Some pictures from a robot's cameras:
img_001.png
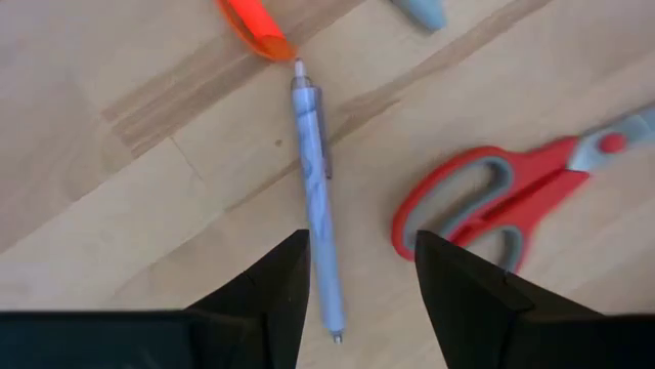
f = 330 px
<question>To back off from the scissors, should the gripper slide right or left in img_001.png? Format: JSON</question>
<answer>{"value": "left"}</answer>
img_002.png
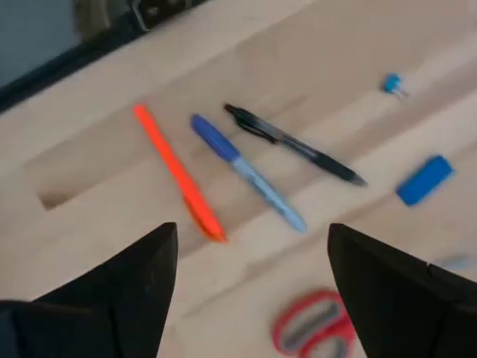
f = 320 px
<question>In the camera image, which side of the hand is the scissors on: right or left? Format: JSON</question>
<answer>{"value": "right"}</answer>
